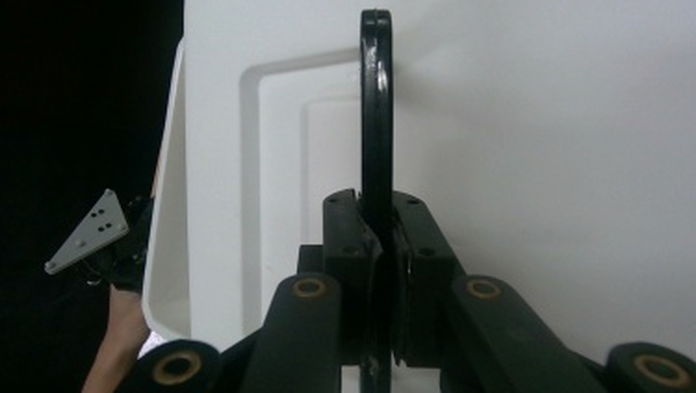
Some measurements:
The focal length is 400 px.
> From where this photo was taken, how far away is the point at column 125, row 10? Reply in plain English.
Around 39.9 inches.
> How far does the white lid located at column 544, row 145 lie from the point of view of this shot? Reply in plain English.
Roughly 4.3 inches.
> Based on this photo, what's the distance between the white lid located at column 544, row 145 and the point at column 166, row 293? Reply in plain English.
Estimated: 13.1 inches.
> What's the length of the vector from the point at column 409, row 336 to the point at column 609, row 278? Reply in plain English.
Roughly 2.6 inches in a straight line.
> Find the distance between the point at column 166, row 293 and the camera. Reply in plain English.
Around 13.6 inches.
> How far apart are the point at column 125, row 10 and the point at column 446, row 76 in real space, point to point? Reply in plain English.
Close to 45.8 inches.
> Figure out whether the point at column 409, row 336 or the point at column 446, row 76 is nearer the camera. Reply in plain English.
Pretty sure it's the point at column 409, row 336.
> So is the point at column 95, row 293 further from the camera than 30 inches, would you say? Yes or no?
yes
